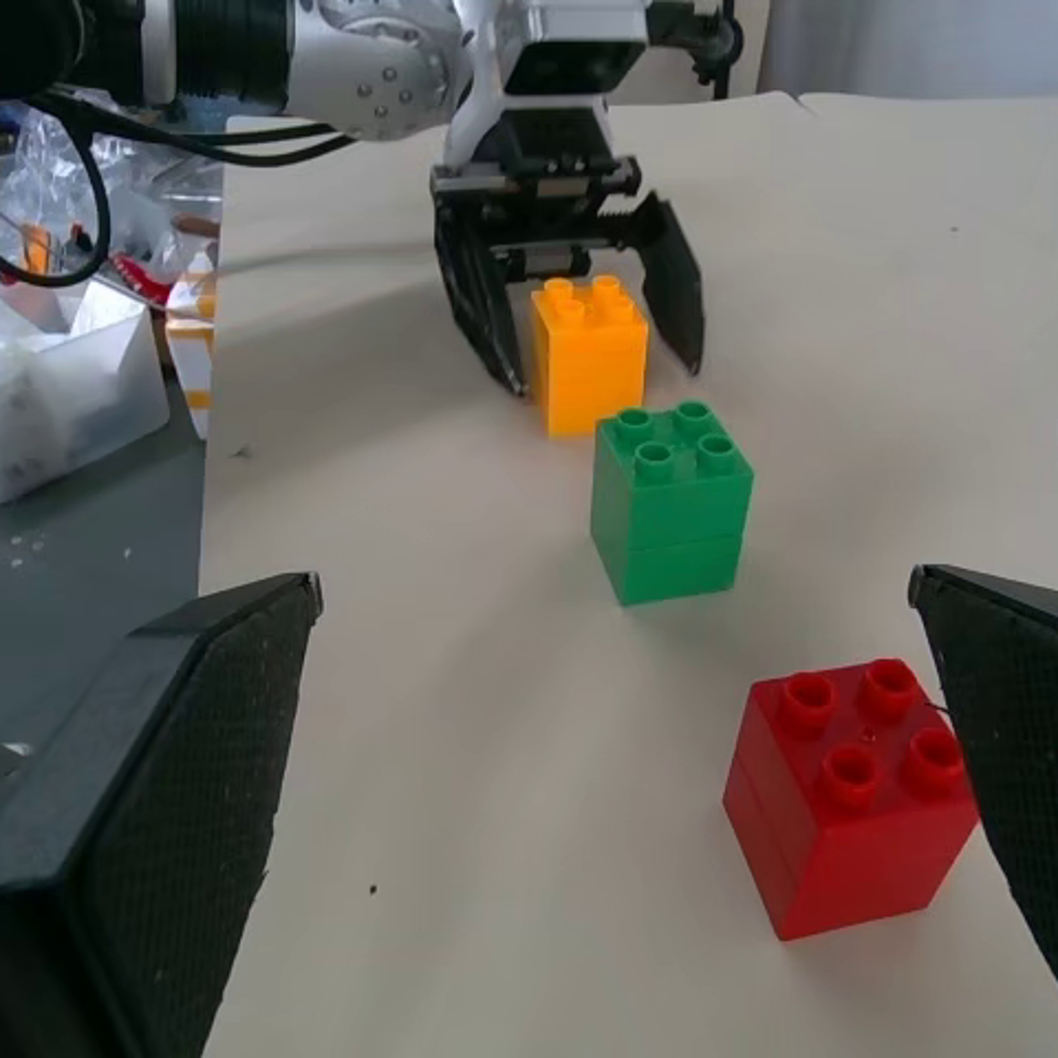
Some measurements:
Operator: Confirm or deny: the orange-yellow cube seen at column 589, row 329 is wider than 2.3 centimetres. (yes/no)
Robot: yes
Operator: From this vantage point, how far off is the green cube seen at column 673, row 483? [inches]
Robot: 8.1 inches
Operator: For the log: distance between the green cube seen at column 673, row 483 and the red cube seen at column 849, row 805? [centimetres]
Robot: 9.0 centimetres
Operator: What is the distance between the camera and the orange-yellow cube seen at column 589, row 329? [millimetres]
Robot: 263 millimetres
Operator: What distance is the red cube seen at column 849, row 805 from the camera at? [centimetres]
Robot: 13.6 centimetres
